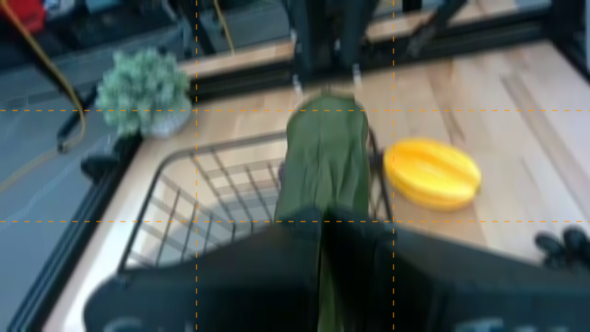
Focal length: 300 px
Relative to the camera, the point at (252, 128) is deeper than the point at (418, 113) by 77 millimetres.
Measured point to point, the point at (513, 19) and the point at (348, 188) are 606 millimetres apart.
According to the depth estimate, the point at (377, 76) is 545 millimetres from the camera.
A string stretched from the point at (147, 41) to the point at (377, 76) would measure 3221 millimetres.
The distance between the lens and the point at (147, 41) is 3041 millimetres.
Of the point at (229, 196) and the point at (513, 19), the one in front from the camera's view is the point at (229, 196).
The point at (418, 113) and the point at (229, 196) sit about 315 millimetres from each other.
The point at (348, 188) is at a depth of 114 millimetres.
